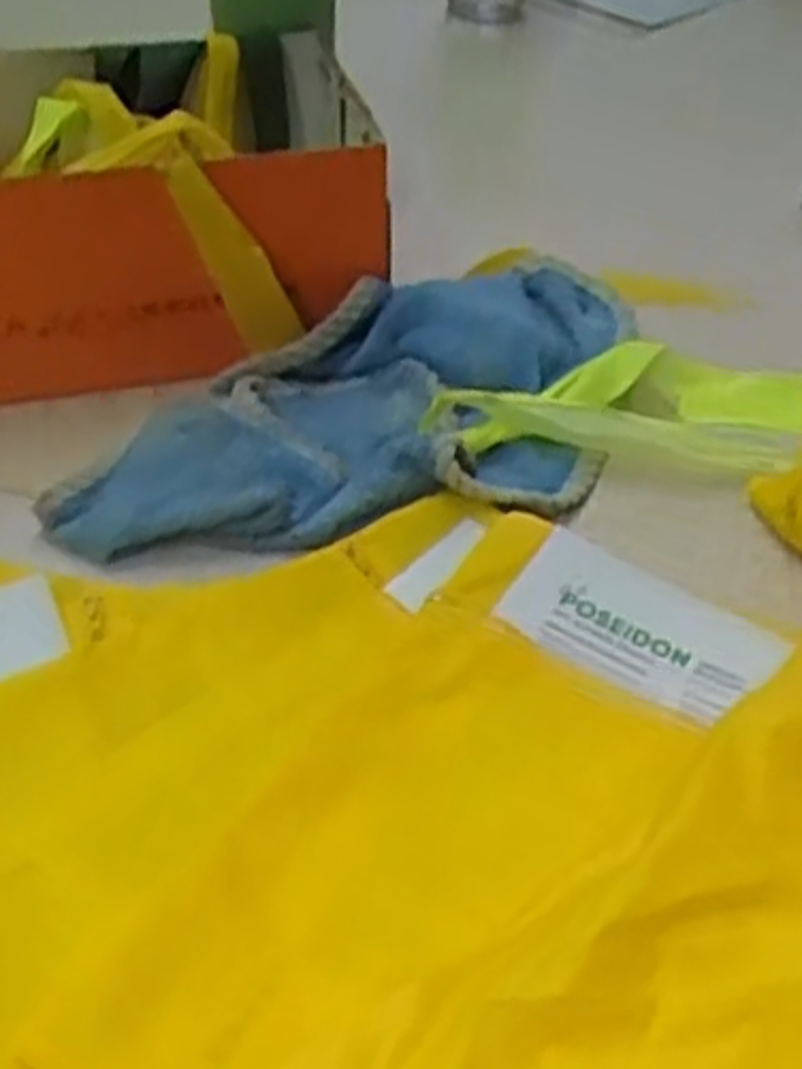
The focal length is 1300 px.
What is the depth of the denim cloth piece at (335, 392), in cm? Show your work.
Endpoints: (43, 535), (596, 459)
True size ≈ 24.9 cm
Size in pixels = √((596 - 43)² + (535 - 459)²) = 558 px
Depth = focal length · true size / size in pixels = 1300 · 24.9 / 558 = 58.0 cm
